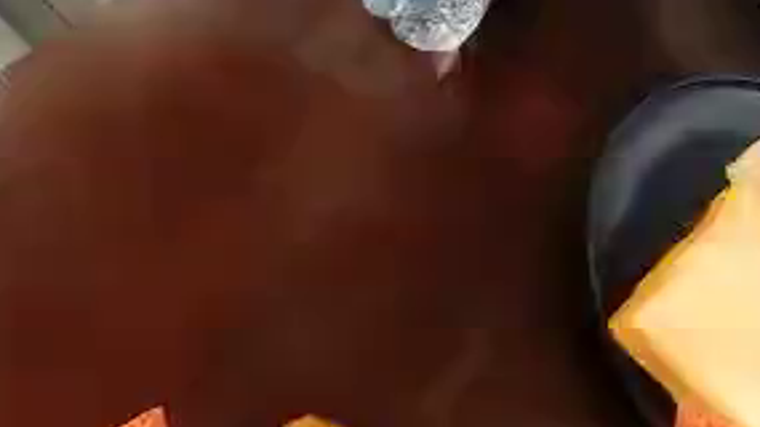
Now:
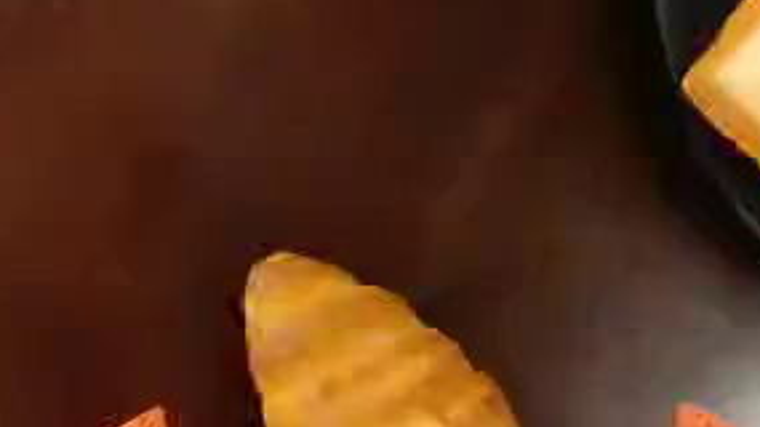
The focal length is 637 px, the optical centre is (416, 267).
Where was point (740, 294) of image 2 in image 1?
out of view
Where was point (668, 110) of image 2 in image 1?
[599, 347]
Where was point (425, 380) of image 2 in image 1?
out of view
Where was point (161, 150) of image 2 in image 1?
[230, 336]
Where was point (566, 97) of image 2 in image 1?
[525, 329]
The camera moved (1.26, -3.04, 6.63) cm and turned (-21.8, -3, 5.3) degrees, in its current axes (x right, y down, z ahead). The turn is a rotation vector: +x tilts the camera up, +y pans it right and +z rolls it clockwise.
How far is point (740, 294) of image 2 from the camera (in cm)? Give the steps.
Match in image 1: out of view, so can't triangulate
Depth by eye ≈ 23.1 cm
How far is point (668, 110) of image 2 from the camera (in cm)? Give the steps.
Match in image 1: (599, 347)
Lens distortion: small
Corrected for the turn = (599, 347) rotated by (21.8, 3, -5.3) degrees = (638, 80)
Shift in x = 638 - 668 = -30 px
Pixels from centre = 638 - 416 = 222 px
Depth = (focal length * move right - pixels from centre * move ahead) / shift = (637 * 1.26 - 222 * 6.63) / (-30) = (802.62 - 1471.86) / (-30) = -669.24 / (-30) = 22.3 cm
